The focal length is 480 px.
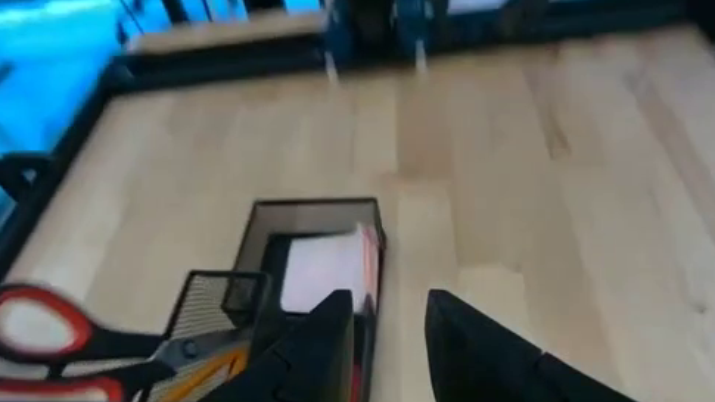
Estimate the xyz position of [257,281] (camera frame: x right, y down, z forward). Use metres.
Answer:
(-0.064, 0.051, 0.297)

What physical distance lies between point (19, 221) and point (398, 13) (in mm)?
467

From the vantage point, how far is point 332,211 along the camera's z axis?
38.2 cm

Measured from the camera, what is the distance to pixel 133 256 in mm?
433

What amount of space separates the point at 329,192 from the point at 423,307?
14.9cm

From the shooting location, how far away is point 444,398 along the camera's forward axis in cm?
8.8

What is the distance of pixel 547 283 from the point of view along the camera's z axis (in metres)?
0.36

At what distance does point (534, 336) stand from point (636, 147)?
0.695 ft

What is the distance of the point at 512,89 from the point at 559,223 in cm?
17.7

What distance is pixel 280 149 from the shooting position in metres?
0.50

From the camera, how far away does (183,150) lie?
1.715ft

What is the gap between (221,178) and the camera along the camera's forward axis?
1.590ft

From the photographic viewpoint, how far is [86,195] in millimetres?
497

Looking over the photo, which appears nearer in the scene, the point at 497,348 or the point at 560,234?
the point at 497,348

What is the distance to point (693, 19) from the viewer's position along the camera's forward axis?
0.54 m

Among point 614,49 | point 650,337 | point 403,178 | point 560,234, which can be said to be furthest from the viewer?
point 614,49

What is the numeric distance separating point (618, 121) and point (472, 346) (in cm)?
45.2

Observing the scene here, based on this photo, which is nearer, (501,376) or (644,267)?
(501,376)

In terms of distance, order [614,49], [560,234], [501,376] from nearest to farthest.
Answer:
1. [501,376]
2. [560,234]
3. [614,49]

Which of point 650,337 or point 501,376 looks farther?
point 650,337

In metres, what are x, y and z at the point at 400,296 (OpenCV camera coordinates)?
(0.033, 0.075, 0.369)

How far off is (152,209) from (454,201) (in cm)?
29.4

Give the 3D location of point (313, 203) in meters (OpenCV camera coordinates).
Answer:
(-0.036, 0.003, 0.384)
